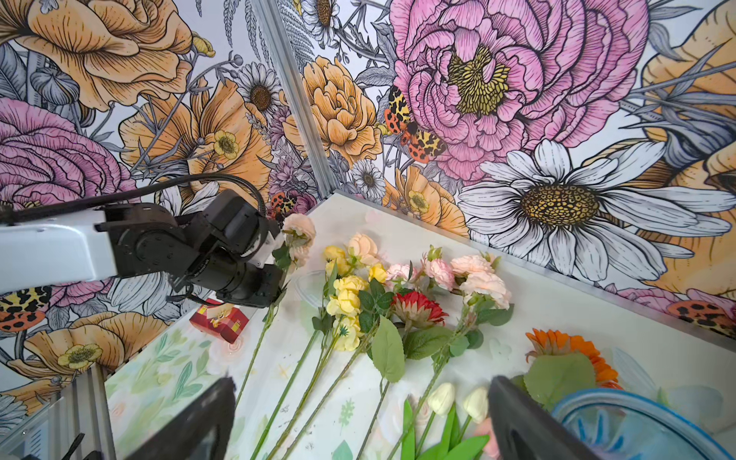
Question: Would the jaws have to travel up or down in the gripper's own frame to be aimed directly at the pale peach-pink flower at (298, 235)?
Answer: down

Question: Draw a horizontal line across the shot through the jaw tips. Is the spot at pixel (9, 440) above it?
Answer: no

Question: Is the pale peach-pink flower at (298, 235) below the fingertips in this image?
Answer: no

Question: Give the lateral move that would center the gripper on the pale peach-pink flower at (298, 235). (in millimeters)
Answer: left by 128 millimeters

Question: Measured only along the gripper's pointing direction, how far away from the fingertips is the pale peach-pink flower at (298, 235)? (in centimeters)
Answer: 39.9 centimeters

